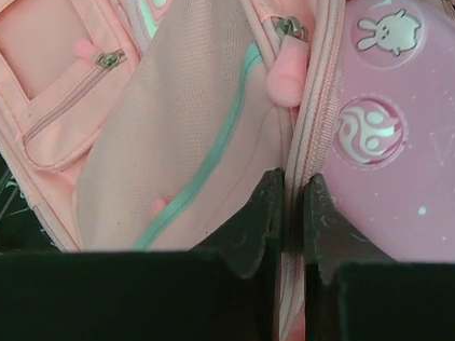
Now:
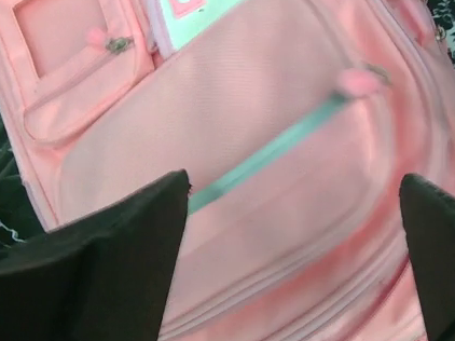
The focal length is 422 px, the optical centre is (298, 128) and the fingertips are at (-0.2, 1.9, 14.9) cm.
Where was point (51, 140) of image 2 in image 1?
[57, 166]
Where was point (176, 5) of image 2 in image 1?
[154, 11]
